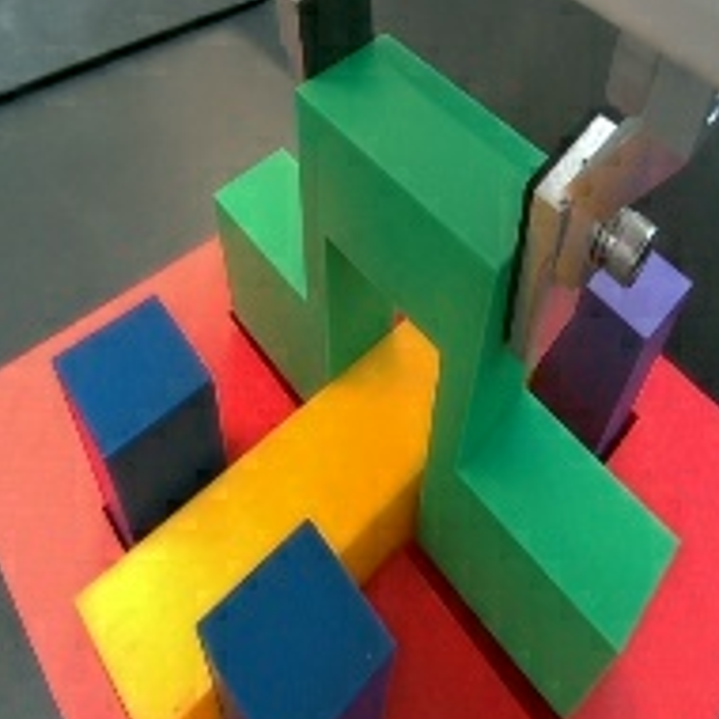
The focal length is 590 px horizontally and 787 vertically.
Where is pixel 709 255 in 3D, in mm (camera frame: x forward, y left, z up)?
(286, -177, 39)

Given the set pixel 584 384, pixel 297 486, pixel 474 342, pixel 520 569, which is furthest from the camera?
pixel 584 384

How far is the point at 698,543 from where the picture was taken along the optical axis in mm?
200

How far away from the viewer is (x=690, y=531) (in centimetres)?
20.2

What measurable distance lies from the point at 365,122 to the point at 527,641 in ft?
0.359

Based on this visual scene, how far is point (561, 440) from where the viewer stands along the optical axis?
0.155 metres

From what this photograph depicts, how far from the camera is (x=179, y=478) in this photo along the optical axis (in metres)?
0.166

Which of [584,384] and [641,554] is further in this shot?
[584,384]

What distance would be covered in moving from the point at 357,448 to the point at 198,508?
0.047 metres

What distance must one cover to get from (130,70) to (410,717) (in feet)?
1.260

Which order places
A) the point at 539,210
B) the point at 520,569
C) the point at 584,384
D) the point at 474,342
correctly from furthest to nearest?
the point at 584,384, the point at 520,569, the point at 474,342, the point at 539,210

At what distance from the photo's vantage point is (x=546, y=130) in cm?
34.7

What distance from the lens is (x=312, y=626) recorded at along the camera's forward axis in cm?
12.4

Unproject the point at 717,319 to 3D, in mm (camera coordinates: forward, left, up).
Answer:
(290, -183, 15)

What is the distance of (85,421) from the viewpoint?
0.148 metres

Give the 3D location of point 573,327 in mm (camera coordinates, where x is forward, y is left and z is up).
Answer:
(194, -72, 8)

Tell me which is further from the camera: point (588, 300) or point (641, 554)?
point (588, 300)

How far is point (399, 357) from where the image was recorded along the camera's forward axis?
0.198 m

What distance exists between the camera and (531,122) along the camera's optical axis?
354 mm

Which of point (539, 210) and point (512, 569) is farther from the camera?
point (512, 569)

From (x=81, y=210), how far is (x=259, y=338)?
18.7 centimetres

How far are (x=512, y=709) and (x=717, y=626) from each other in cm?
7.5

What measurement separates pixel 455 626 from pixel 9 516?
143mm
